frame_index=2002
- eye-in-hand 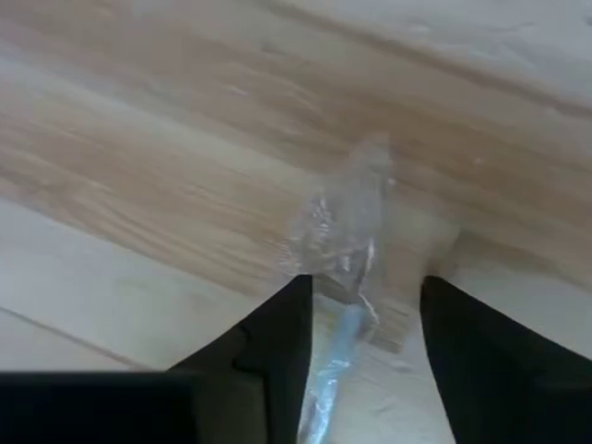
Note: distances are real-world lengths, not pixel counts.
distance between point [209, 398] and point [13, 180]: 11.6 centimeters.
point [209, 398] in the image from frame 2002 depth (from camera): 4.1 centimeters.
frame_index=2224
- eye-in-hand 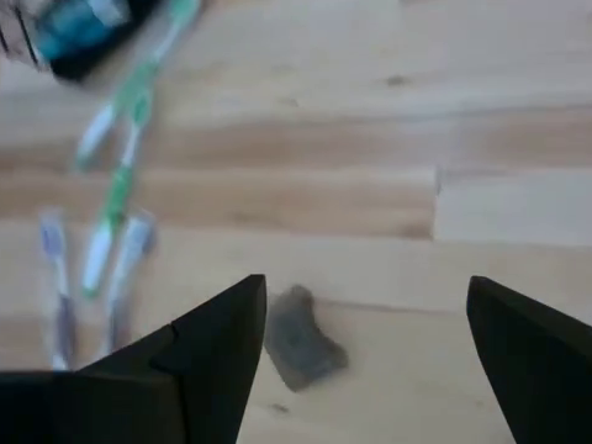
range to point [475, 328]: 9.8 centimeters.
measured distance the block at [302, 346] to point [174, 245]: 13.4 centimeters.
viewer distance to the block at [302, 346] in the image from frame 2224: 26.8 centimeters.
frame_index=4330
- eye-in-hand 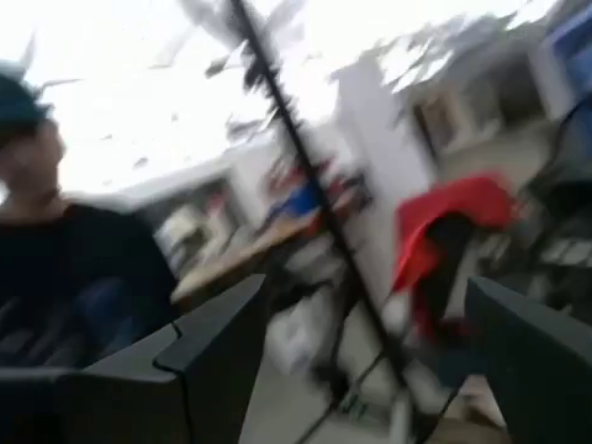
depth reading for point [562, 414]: 6.4 centimeters.
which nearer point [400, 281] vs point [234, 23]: Point [234, 23].
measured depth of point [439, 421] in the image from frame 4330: 77.3 centimeters.
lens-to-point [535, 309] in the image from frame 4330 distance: 8.0 centimeters.
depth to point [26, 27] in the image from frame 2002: 10.6 centimeters.
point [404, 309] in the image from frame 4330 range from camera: 157.5 centimeters.
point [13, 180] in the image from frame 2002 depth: 12.4 centimeters.
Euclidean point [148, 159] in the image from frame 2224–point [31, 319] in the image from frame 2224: 19.8 centimeters.
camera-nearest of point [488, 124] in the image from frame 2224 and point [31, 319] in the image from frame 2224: Point [488, 124] in the image from frame 2224.
